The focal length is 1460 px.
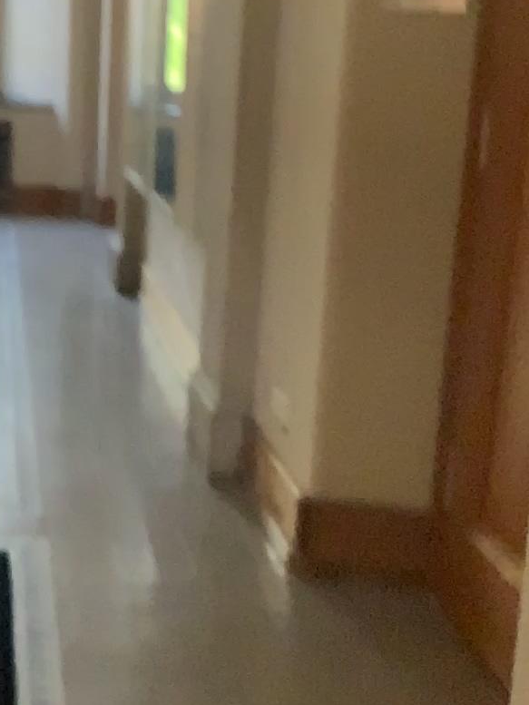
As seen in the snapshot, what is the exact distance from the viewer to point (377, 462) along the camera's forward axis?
404 cm

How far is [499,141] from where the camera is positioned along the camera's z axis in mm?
3663

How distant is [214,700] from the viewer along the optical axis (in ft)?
10.5

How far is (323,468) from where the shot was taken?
4.04 metres

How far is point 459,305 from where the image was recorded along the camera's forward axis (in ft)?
12.7

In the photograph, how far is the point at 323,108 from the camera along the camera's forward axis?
397 cm

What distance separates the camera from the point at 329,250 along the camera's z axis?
155 inches

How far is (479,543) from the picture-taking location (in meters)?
3.64

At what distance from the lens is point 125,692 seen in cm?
321
